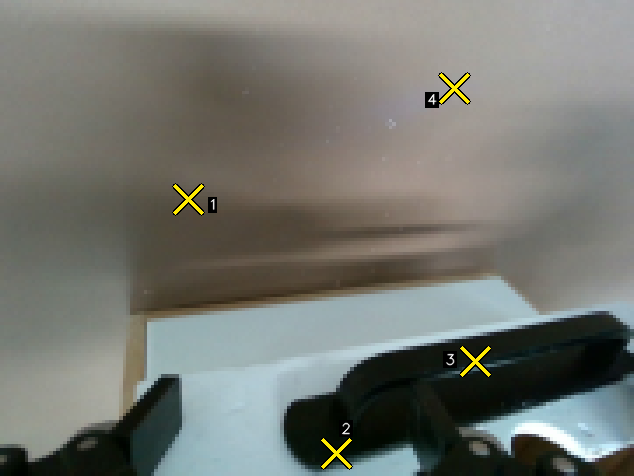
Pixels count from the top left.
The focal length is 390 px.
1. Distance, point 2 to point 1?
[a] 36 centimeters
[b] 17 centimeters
b
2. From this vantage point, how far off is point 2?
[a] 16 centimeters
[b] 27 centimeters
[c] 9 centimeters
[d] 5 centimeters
a
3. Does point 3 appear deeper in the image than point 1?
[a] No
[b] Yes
a
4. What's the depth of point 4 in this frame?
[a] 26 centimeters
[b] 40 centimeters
a
